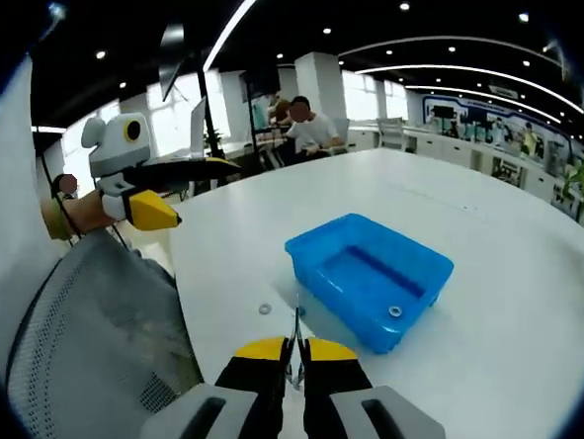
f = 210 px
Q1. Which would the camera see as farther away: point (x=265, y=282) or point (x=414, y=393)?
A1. point (x=265, y=282)

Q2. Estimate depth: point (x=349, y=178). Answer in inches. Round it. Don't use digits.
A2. twenty-five inches

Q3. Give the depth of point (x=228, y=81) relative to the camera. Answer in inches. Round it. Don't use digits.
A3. one hundred thirty-eight inches

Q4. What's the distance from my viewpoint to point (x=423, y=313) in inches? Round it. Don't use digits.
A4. seven inches

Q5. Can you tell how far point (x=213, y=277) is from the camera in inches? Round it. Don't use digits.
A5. eleven inches

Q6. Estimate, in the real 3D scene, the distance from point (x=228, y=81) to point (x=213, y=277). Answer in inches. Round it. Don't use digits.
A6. one hundred seventy-nine inches

